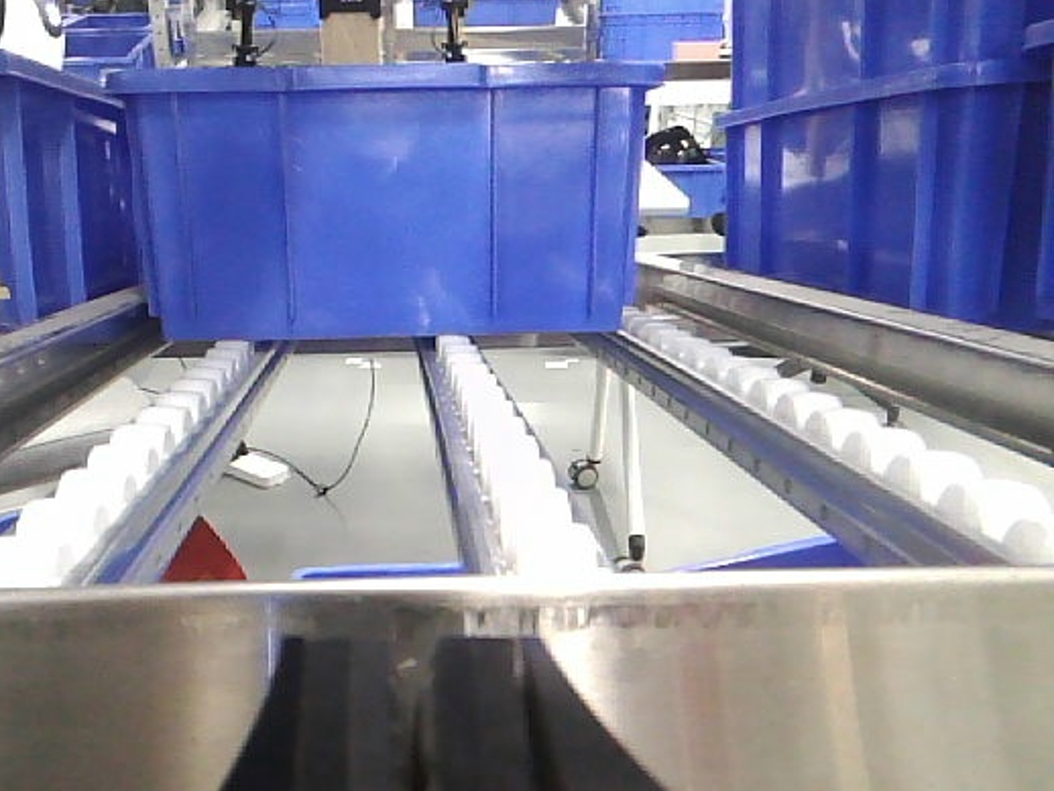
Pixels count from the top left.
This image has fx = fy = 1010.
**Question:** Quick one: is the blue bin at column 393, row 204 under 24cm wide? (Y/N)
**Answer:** Y

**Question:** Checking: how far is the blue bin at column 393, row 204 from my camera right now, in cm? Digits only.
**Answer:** 67.8

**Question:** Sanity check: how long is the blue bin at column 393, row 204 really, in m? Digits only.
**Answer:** 0.346

